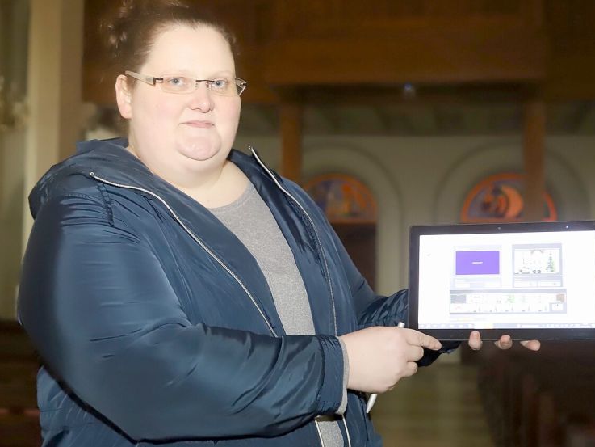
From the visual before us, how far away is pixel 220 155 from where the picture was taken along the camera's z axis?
5.16 ft

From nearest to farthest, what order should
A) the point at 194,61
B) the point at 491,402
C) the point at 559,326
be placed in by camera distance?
the point at 194,61
the point at 559,326
the point at 491,402

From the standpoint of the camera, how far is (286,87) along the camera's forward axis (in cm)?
857

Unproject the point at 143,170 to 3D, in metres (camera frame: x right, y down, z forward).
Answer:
(-0.26, -0.09, 1.49)

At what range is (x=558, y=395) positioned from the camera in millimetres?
4470

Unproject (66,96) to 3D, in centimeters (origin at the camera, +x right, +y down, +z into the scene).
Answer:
(-230, -126, 867)

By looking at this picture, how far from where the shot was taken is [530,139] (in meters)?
8.74

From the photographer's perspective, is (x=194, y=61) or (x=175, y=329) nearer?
(x=175, y=329)

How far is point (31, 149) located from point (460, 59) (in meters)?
4.21

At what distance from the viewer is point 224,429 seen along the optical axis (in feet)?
4.31

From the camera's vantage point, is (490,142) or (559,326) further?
(490,142)

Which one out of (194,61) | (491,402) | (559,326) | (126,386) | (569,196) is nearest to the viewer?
(126,386)

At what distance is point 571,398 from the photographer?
14.1 feet

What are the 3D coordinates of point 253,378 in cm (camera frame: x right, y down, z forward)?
(-7, 23, 128)

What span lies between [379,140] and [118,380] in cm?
1332

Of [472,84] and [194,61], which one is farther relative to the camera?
[472,84]

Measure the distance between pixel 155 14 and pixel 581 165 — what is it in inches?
528

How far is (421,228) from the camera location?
189 cm

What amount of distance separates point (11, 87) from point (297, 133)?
441 centimetres

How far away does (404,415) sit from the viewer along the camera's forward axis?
9002 mm

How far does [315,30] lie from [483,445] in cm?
412

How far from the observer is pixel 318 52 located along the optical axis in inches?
328

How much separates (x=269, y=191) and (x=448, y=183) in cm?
1279
